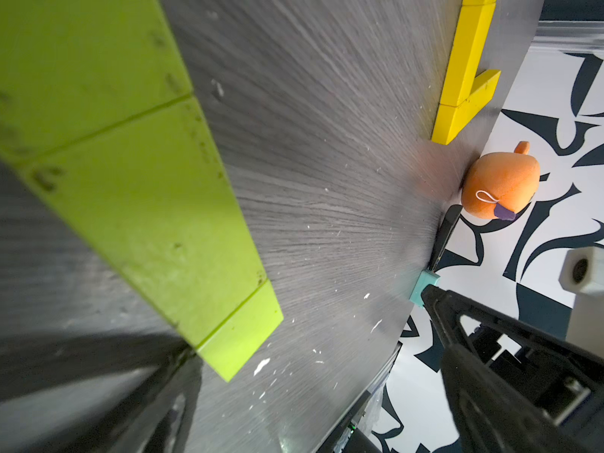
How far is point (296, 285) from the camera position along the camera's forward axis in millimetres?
137

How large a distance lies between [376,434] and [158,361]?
0.795 m

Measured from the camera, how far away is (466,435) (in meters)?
0.082

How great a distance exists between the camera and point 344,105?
0.107 meters

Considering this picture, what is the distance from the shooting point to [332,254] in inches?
6.09

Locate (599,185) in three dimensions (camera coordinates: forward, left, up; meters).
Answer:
(0.445, -0.565, 0.072)

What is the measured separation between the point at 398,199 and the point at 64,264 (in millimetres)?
204

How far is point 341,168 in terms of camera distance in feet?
0.405

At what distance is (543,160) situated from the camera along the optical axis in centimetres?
49.4

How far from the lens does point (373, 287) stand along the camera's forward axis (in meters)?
0.259

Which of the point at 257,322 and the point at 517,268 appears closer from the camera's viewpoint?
the point at 257,322

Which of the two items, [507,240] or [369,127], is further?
[507,240]

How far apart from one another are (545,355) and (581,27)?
0.670 metres

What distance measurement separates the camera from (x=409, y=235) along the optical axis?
0.977 ft

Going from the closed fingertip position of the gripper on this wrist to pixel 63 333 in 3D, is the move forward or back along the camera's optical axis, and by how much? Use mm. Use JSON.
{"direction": "back", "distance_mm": 34}

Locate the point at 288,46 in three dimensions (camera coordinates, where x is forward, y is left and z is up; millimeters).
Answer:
(76, 4, 51)

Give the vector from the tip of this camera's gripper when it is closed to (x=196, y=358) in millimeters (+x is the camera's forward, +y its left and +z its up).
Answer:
(2, 45, 1)

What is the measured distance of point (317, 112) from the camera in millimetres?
96

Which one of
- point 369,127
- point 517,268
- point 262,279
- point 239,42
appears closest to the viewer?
point 239,42

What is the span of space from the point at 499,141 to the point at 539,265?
0.849 feet

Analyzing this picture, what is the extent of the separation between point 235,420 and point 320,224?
11.2 cm

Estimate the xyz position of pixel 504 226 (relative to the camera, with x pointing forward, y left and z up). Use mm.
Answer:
(527, -440, 0)

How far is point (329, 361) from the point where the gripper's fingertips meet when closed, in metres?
0.158

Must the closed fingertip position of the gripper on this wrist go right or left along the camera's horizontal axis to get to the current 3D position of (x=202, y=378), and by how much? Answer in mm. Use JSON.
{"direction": "left", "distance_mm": 46}

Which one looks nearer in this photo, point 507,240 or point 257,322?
point 257,322

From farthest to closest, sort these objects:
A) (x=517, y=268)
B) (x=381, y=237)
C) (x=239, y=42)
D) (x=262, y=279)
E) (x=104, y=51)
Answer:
(x=517, y=268)
(x=381, y=237)
(x=262, y=279)
(x=239, y=42)
(x=104, y=51)
